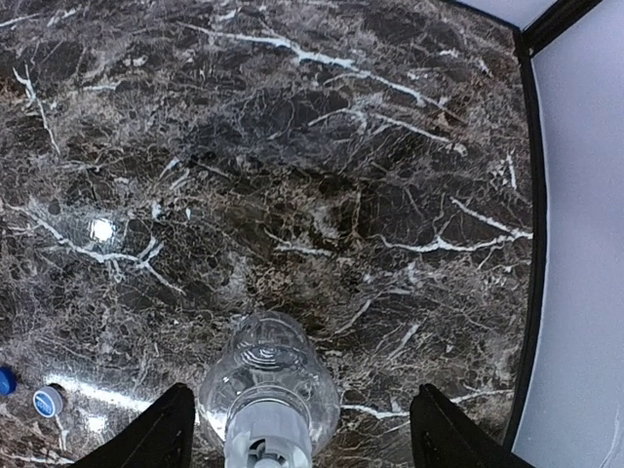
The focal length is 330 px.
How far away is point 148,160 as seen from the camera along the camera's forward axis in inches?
11.08

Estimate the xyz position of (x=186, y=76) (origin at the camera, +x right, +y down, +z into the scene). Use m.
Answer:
(-0.115, -0.157, 0.292)

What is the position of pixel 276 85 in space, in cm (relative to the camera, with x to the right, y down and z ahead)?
(-2.6, -14.4, 30.0)

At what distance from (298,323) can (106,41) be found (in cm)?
36.5

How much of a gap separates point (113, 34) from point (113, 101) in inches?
3.72

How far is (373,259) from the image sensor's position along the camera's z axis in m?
0.294

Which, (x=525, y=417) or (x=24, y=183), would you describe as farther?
(x=525, y=417)

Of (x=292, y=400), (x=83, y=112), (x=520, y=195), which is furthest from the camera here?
(x=520, y=195)

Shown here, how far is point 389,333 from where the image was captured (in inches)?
11.36

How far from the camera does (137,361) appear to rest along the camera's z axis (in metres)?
0.263

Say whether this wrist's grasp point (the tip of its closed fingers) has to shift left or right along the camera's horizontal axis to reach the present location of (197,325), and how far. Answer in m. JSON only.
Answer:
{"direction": "left", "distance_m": 0.092}

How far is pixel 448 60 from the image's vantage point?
1.069 ft

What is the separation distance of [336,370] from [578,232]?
334 mm

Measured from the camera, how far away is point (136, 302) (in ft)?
0.881

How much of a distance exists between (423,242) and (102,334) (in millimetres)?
313

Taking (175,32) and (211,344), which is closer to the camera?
(211,344)

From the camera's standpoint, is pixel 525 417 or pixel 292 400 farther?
pixel 525 417

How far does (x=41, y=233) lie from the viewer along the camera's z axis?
263 millimetres

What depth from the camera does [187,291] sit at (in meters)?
0.275

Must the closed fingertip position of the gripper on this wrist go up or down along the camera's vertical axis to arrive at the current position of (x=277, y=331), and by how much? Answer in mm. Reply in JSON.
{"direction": "down", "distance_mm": 26}

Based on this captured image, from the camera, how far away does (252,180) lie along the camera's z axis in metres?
0.290

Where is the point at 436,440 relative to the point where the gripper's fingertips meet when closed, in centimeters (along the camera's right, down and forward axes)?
(3.6, 0.4, -1.9)

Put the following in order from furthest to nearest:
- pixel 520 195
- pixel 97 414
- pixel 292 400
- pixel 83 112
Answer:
pixel 520 195, pixel 83 112, pixel 97 414, pixel 292 400

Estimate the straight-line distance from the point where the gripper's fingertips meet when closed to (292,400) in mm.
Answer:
43

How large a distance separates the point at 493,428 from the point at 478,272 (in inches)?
7.24

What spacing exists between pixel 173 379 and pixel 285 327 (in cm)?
11.5

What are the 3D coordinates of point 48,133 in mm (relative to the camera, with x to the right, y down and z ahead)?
(-271, -108, 272)
